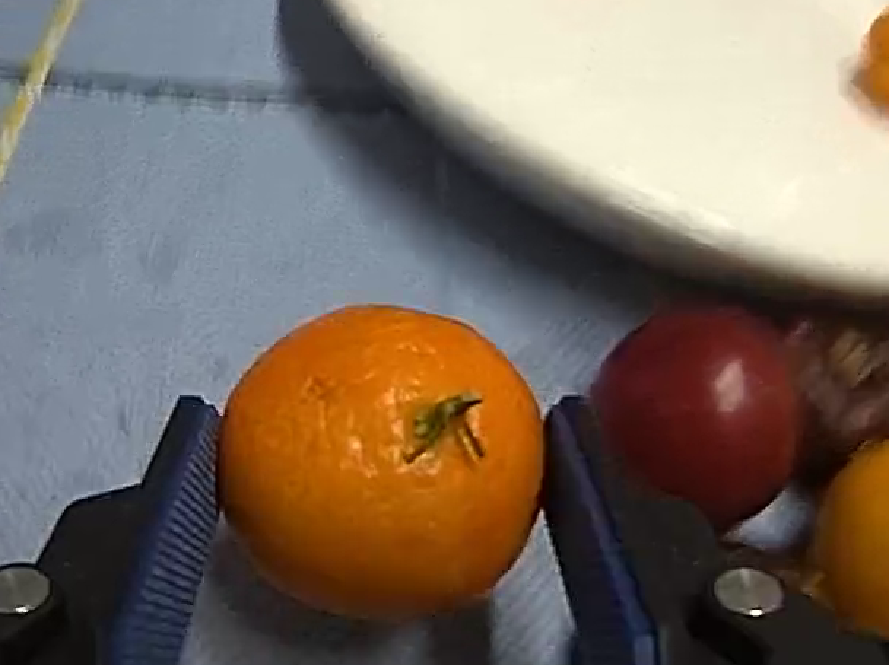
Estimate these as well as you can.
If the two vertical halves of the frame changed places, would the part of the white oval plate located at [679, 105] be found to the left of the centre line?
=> yes
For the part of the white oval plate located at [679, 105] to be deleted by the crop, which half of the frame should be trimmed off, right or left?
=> right
